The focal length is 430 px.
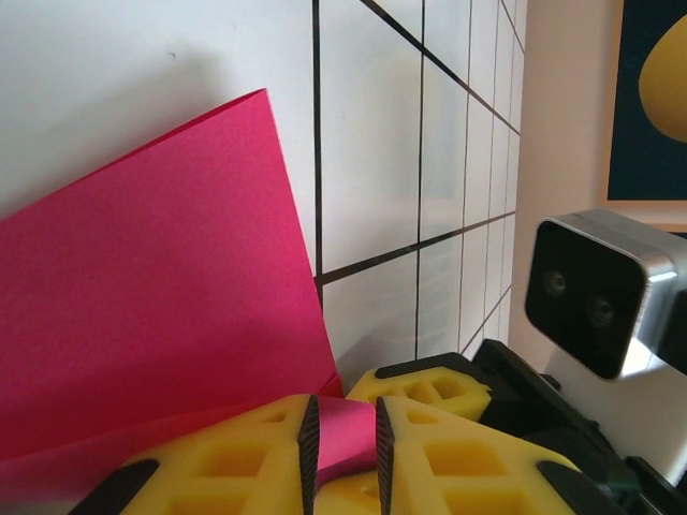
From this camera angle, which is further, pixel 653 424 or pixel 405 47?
pixel 405 47

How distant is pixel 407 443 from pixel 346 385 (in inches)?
3.90

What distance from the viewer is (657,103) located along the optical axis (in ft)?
1.80

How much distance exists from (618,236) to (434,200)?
132 millimetres

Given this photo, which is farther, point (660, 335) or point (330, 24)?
point (330, 24)

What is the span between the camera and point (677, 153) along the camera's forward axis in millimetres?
546

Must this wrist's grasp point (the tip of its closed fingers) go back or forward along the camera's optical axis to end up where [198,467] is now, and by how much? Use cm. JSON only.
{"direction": "back", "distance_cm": 2.8}

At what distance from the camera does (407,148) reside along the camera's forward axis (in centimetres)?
20.4

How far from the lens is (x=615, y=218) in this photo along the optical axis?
134mm

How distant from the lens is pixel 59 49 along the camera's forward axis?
0.222 ft

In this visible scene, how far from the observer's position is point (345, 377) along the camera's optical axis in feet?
0.54

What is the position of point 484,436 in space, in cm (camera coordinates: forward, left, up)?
(7.1, -2.4, -3.0)

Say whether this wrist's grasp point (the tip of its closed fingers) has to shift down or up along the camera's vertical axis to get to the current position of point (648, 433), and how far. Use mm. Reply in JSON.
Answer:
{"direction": "down", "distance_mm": 19}

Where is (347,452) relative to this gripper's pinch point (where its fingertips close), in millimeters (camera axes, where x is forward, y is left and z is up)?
(29, 0, -22)

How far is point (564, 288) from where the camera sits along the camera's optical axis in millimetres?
133

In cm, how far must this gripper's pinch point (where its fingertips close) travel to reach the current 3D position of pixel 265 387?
2.9

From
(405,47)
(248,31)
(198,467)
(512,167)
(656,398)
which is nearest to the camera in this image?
(198,467)

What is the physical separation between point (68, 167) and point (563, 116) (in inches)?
25.86

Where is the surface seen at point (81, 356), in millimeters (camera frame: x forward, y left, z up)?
(71, 44, -16)

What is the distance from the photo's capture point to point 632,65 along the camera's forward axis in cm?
55.4

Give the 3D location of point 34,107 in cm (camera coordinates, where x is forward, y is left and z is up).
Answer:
(6.5, 4.8, 2.4)

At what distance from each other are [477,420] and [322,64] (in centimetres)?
12.8

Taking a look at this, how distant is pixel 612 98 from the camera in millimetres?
566

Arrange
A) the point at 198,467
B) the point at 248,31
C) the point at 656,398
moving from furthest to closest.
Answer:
the point at 656,398
the point at 248,31
the point at 198,467

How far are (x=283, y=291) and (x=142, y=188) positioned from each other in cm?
4.8

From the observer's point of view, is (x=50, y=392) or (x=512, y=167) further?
(x=512, y=167)
